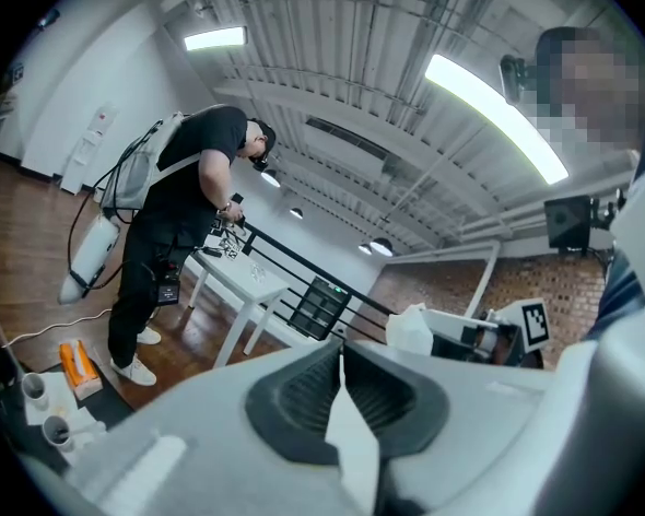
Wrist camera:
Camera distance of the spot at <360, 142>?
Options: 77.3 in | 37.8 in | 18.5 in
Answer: 77.3 in
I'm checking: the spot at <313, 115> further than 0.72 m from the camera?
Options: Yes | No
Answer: Yes
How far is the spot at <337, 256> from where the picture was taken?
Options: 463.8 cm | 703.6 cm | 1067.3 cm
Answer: 463.8 cm
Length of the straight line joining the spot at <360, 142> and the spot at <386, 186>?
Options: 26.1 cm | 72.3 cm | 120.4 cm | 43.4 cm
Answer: 120.4 cm
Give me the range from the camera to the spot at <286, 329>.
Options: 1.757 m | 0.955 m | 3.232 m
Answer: 1.757 m
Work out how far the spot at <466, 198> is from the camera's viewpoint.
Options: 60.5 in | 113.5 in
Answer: 60.5 in
